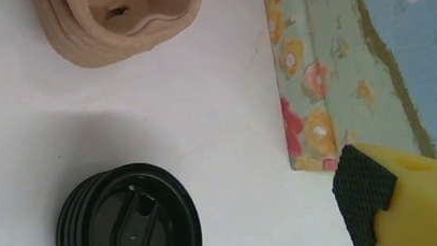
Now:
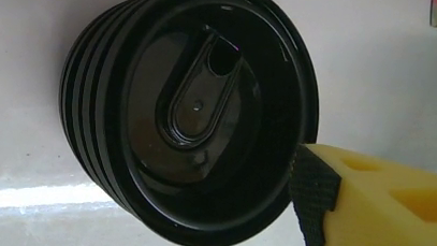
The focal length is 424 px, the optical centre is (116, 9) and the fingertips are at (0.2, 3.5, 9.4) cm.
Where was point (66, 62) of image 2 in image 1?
[59, 214]
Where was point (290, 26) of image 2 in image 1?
[181, 186]
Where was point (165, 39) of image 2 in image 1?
[113, 197]
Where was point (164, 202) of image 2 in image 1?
out of view
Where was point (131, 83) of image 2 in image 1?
[93, 223]
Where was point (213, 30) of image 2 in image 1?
[138, 189]
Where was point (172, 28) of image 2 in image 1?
[116, 190]
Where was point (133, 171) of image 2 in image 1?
out of view
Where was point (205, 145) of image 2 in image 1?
out of view
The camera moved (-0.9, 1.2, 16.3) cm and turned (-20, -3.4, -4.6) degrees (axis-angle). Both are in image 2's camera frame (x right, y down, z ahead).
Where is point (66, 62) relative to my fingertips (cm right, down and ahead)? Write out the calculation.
Match in image 1: (59, 214)
Lens distortion: too large to triangulate
Estimated depth ≈ 18.6 cm
Right of the camera = (x - centre x) * depth / focal length = (66 - 116) * 18.6 / 424 = -2.2 cm
Down from the camera = (y - centre y) * depth / focal length = (62 - 9) * 18.6 / 424 = 2.3 cm
Offset = (right, down, depth) - fingertips = (-2.2, 2.3, 18.6) - (0.2, 3.5, 9.4) = (-2.4, -1.2, 9.2) cm
Between the fingers? no
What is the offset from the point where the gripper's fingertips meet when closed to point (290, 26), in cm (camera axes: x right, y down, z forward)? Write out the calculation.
Match in image 1: (181, 186)
Lens distortion: small
Corrected for the turn = (181, 186) rotated by (20, 3.4, 4.6) degrees = (193, 35)
Shift in x = 193 - 290 = -97 px
Pixels from centre = 193 - 116 = 77 px
Depth = (focal length * move right - pixels from centre * move ahead) / shift = (424 * (-0.9) - 77 * 16.3) / (-97) = (-381.6 - 1255.1) / (-97) = -1636.7 / (-97) = 16.9 cm
Right of the camera = (x - centre x) * depth / focal length = (290 - 116) * 16.9 / 424 = 6.9 cm
Down from the camera = (y - centre y) * depth / focal length = (26 - 9) * 16.9 / 424 = 0.7 cm
Offset = (right, down, depth) - fingertips = (6.9, 0.7, 16.9) - (0.2, 3.5, 9.4) = (6.7, -2.8, 7.5) cm
Between the fingers? no
